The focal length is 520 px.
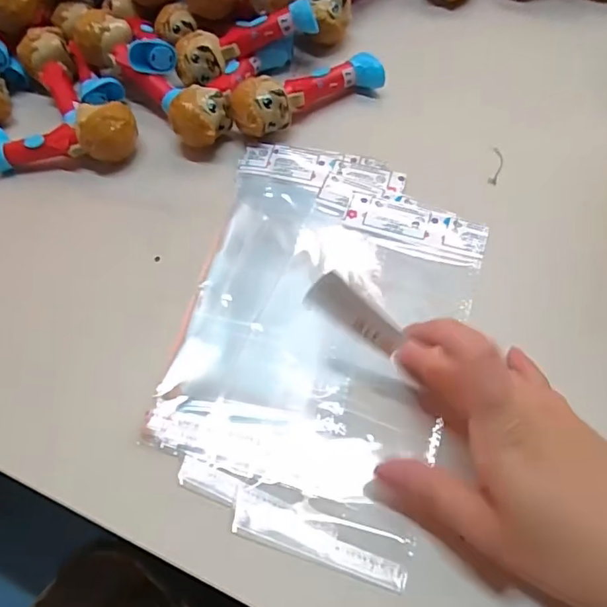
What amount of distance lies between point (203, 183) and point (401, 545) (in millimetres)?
288

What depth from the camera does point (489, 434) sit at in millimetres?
235

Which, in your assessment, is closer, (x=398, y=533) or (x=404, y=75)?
(x=398, y=533)

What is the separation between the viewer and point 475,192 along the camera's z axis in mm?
382

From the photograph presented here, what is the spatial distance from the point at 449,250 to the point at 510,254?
0.041m

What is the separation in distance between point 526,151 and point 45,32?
427 mm

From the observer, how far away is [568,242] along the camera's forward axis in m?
0.358

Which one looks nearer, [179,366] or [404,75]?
[179,366]

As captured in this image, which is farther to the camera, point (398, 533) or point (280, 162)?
point (280, 162)

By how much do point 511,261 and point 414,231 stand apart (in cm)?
6.8

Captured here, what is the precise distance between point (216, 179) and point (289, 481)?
236 mm

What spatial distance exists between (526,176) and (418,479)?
244 millimetres

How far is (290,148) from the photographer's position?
41.4cm

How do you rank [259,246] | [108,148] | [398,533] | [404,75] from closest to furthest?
[398,533] → [259,246] → [108,148] → [404,75]

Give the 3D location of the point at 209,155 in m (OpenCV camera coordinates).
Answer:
(-0.077, -0.121, 0.428)

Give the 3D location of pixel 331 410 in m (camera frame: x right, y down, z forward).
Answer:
(0.017, 0.064, 0.314)

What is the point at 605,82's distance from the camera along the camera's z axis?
0.424 meters

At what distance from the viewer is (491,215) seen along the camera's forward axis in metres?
0.370

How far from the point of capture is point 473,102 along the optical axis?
1.440 feet

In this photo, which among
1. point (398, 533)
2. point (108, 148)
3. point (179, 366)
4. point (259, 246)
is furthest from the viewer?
point (108, 148)

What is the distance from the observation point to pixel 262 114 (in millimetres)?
402

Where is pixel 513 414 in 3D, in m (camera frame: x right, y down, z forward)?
(0.094, 0.050, 0.234)

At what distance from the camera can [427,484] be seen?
25.4cm
